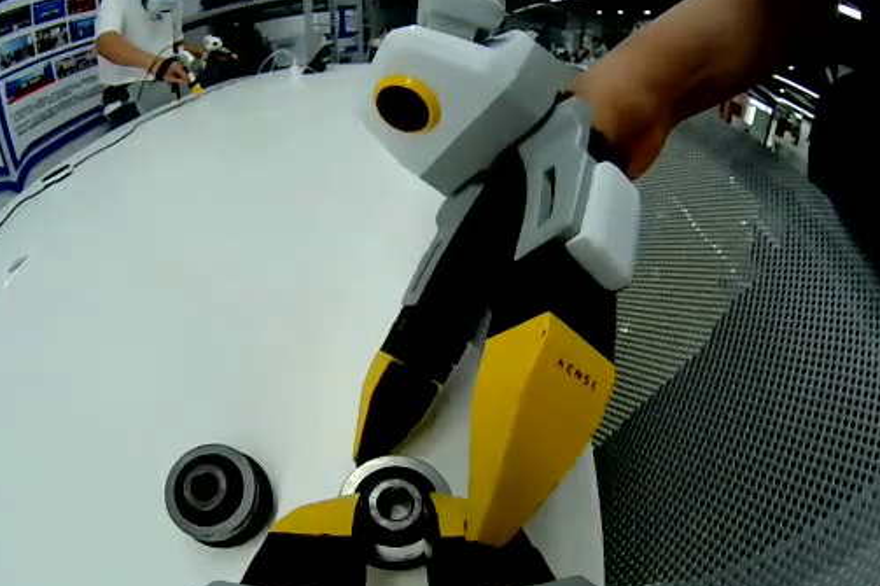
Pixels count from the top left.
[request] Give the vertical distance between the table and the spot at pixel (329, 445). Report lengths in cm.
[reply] 0.0
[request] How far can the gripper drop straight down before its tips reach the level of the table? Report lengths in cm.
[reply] 2.7
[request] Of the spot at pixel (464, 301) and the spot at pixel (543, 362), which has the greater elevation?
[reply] spot at pixel (543, 362)
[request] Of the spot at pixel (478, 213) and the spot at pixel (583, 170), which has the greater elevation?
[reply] spot at pixel (583, 170)
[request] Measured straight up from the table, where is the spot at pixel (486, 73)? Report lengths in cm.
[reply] 13.8
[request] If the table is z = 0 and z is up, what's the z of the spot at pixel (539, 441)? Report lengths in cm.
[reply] 8.4
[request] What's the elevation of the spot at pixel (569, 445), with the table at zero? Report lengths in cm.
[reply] 8.1
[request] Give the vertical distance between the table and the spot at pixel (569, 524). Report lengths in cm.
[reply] 0.0
